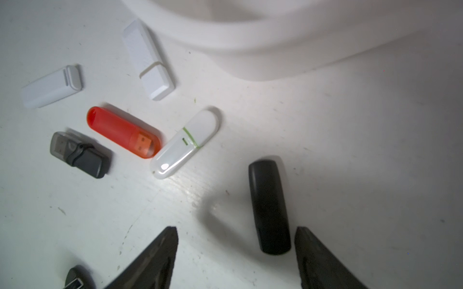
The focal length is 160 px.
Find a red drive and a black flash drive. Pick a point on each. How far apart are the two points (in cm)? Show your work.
Red drive: at (126, 134), depth ≈ 11.3 cm
Black flash drive: at (78, 153), depth ≈ 12.3 cm
Offset across the image ≈ 4.5 cm
Depth offset = 12.3 − 11.3 = 1.0 cm
Straight-line distance = √(offset across the image² + depth offset²) = √(4.5² + 1.0²) = 4.6 cm
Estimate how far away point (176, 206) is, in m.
0.118
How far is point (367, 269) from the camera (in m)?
0.092
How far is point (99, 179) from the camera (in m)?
0.131
